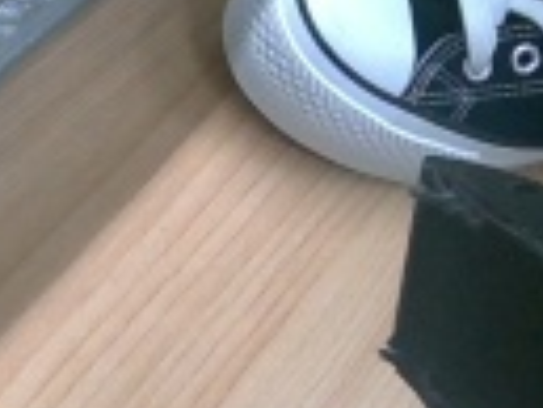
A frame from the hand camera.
Input: how far away is the surface at column 385, row 18 from the camera in this shot
Give it in metres.
Output: About 0.314m.
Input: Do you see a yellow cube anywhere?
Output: No.
